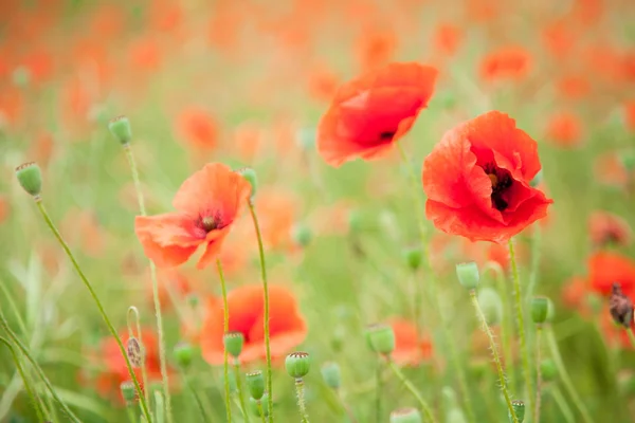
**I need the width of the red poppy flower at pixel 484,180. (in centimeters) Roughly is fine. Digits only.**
7

